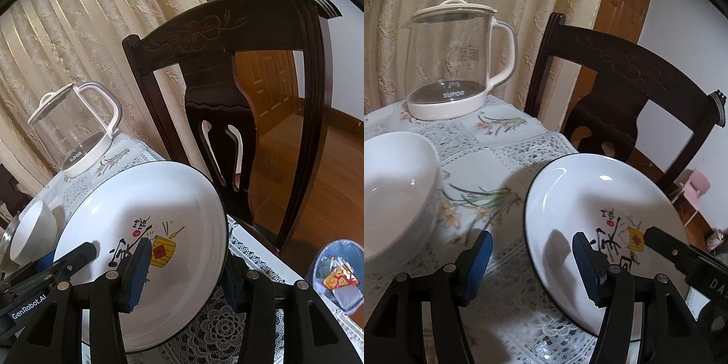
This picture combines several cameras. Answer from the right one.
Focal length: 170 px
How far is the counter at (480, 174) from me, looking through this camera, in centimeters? 16.2
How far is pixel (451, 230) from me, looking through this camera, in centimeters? 11.5
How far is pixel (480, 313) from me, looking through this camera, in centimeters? 8.1
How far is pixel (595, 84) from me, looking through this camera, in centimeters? 30.0
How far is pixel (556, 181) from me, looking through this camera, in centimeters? 14.4
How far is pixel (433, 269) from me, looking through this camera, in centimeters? 9.0
